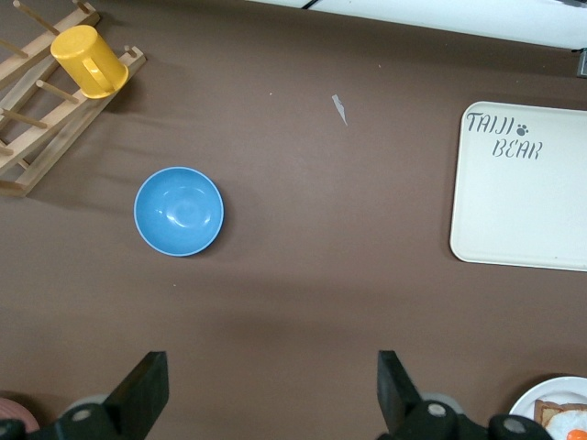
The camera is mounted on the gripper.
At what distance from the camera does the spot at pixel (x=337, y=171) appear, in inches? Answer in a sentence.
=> The scene depth at the spot at pixel (x=337, y=171) is 23.0 in.
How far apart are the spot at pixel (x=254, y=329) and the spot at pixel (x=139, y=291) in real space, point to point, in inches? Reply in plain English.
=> Straight-line distance, the spot at pixel (x=254, y=329) to the spot at pixel (x=139, y=291): 7.9 in.
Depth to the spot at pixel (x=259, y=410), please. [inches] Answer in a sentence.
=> The camera is separated from the spot at pixel (x=259, y=410) by 23.3 in.
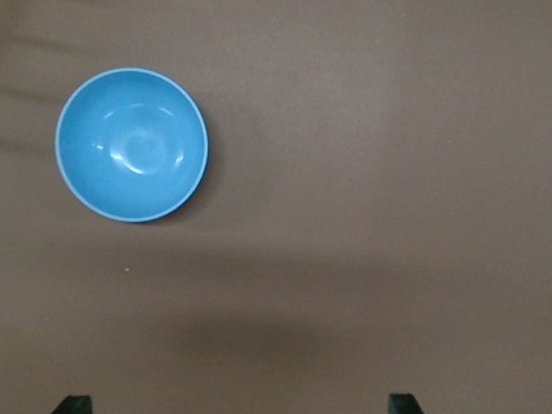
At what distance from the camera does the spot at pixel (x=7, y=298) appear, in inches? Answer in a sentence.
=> The scene depth at the spot at pixel (x=7, y=298) is 19.8 in.
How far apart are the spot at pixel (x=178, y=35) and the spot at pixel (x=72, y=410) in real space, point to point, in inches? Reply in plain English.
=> Straight-line distance, the spot at pixel (x=178, y=35) to the spot at pixel (x=72, y=410): 16.3 in.
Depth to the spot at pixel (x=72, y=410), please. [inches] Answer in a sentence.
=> The camera is separated from the spot at pixel (x=72, y=410) by 5.3 in.
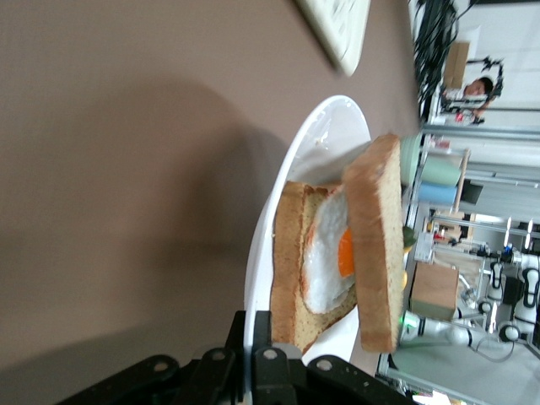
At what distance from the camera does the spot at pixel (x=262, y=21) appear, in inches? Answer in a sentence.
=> The scene depth at the spot at pixel (x=262, y=21) is 8.9 in.
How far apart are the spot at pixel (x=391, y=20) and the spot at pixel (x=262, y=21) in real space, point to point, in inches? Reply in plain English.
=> Straight-line distance, the spot at pixel (x=391, y=20) to the spot at pixel (x=262, y=21): 18.0 in.
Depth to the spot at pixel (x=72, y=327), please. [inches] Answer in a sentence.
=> The camera is separated from the spot at pixel (x=72, y=327) by 5.4 in.
